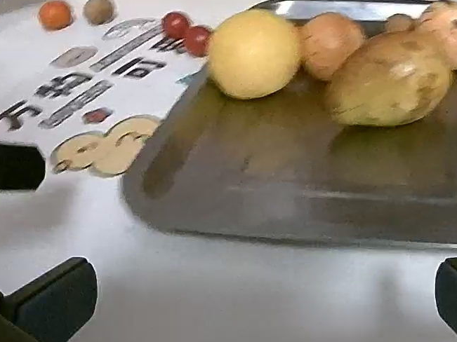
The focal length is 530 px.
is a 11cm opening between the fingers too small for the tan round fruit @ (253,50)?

No.

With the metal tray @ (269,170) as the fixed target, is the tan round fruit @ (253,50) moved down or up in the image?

Down.

